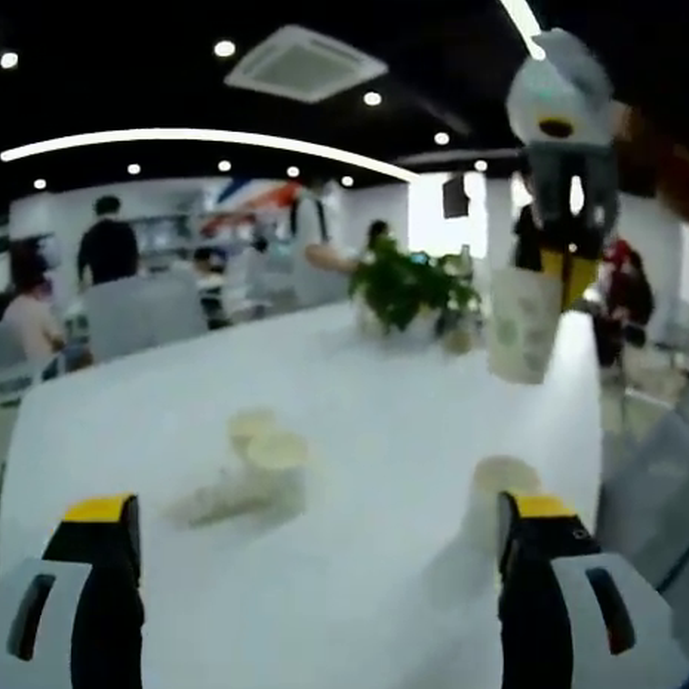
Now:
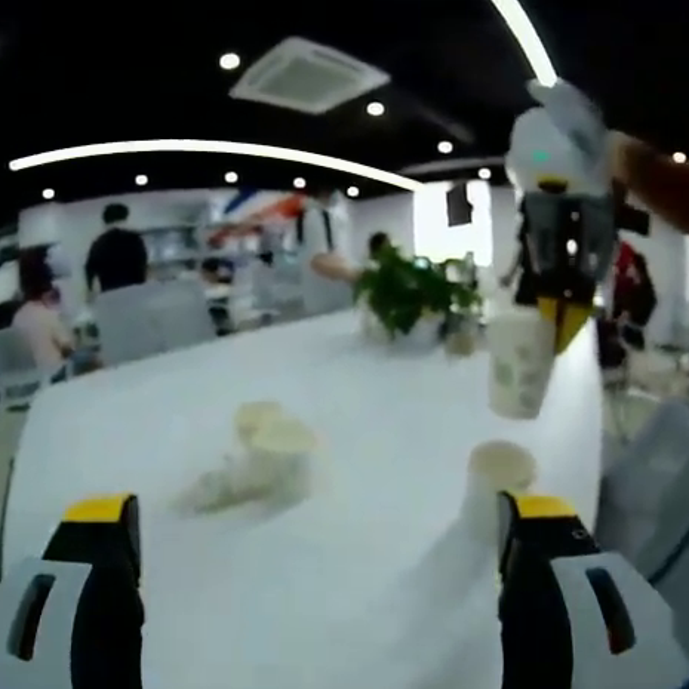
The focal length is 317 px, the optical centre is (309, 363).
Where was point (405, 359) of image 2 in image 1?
[401, 357]
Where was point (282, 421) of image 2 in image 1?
[278, 429]
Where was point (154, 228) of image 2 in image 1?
[146, 218]
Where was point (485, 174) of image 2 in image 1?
[481, 166]
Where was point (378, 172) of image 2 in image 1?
[373, 162]
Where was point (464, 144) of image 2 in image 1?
[461, 136]
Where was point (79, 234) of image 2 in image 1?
[70, 225]
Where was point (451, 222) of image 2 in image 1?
[447, 214]
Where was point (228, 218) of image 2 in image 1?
[222, 207]
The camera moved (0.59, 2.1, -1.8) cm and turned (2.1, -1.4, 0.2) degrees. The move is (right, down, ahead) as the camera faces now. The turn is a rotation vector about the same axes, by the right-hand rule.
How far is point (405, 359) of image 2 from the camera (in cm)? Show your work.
Match in image 1: (401, 357)
Lens distortion: small
Without the rotation = (401, 357) rotated by (-2.1, 1.4, -0.2) degrees = (409, 368)
Disparity in y = 368 - 359 = 9 px, too small to triangulate
Estimated depth: about 83.0 cm
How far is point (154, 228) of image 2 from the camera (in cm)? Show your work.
Match in image 1: (146, 218)
Lens distortion: too large to triangulate
Estimated depth: about 422.4 cm
